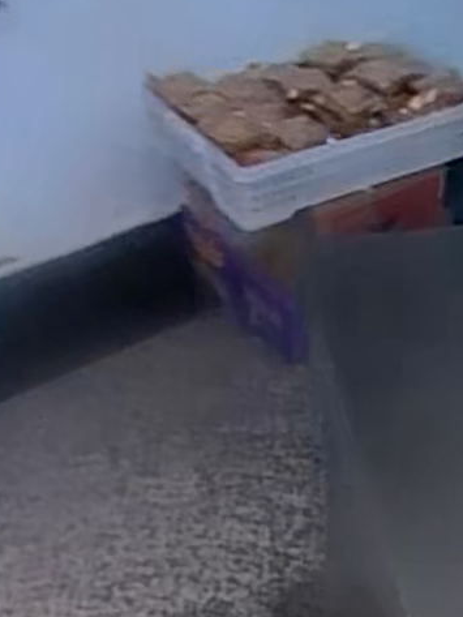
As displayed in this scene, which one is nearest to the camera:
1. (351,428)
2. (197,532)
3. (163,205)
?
(197,532)

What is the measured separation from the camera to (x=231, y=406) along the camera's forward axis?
5.705 ft

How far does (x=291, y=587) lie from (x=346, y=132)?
76.8cm

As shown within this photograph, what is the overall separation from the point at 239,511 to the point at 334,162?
23.56 inches

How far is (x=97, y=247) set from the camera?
1.866 meters

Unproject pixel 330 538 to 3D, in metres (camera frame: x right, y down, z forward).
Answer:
(0.156, 0.363, 1.439)

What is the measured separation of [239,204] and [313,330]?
0.332 meters

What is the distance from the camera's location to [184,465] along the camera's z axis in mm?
1600

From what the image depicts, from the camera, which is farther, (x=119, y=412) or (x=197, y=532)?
(x=119, y=412)

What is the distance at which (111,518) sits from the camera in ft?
4.947

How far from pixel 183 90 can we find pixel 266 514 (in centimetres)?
74.0

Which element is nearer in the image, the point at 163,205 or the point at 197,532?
the point at 197,532

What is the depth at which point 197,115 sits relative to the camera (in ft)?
5.203

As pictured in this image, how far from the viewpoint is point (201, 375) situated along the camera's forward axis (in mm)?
1822

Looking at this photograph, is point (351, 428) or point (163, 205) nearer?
point (351, 428)

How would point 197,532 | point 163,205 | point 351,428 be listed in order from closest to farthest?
point 197,532 → point 351,428 → point 163,205

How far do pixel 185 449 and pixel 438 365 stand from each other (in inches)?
18.90

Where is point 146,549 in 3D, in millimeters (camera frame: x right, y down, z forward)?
(-132, 378, 1455)

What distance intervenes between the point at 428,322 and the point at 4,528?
0.825 m

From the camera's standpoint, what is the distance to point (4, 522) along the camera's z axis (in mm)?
1512

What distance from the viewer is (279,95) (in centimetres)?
168.2

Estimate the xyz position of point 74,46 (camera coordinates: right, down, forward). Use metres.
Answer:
(-0.260, -0.442, 1.674)

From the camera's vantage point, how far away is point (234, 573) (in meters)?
1.408
